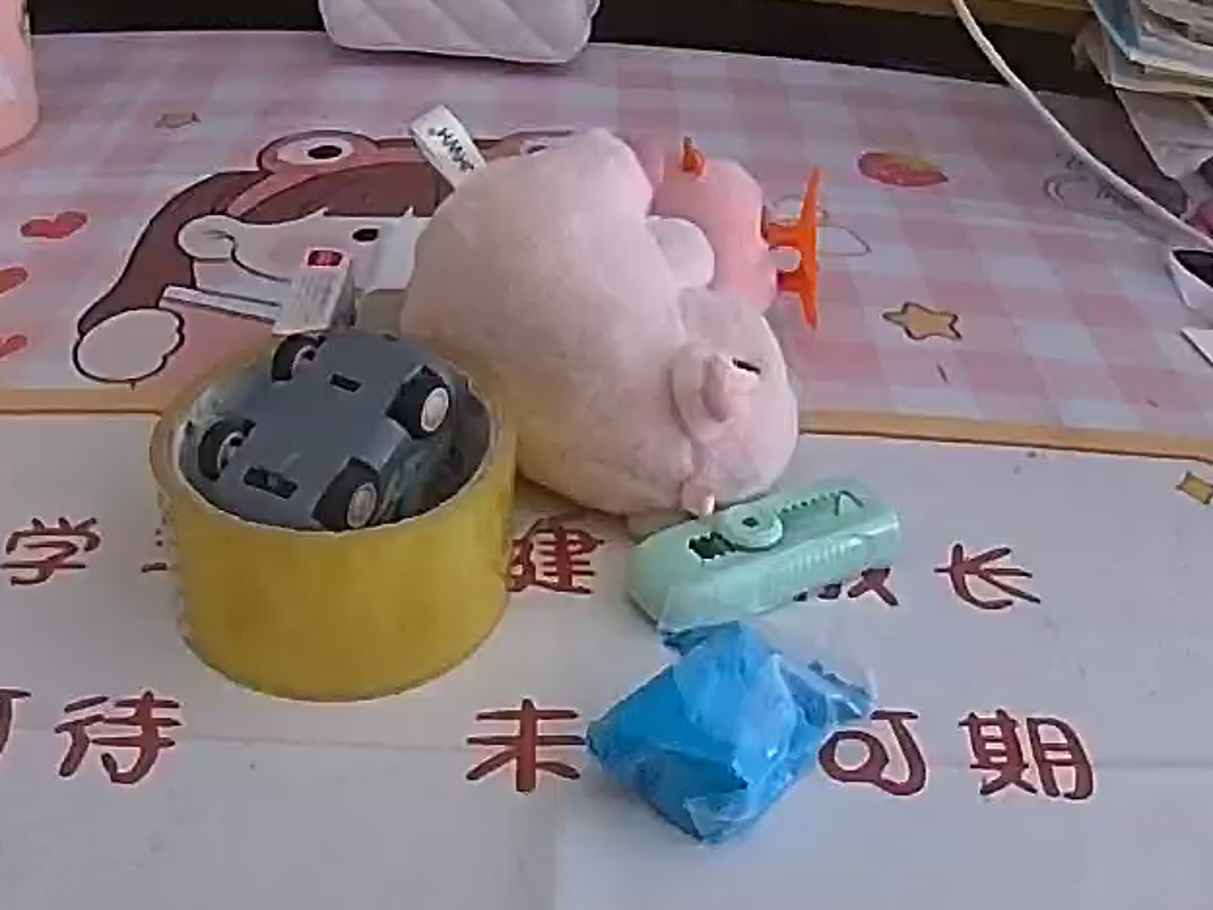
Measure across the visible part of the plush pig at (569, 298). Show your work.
Real size ≈ 10.3 cm
Edges: (469, 177), (734, 499)
Size in the image = sqrt((734 - 469)^2 + (499 - 177)^2) = 417 px
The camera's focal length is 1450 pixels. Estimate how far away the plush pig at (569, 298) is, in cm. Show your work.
Depth = focal length * real size / size in the image = 1450 * 10.3 / 417 = 35.8 cm
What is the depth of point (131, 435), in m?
0.374
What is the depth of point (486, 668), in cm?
31.5
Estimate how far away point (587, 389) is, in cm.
32.8
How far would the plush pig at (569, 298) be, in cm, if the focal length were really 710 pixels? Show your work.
Depth = focal length * real size / size in the image = 710 * 10.3 / 417 = 17.5 cm
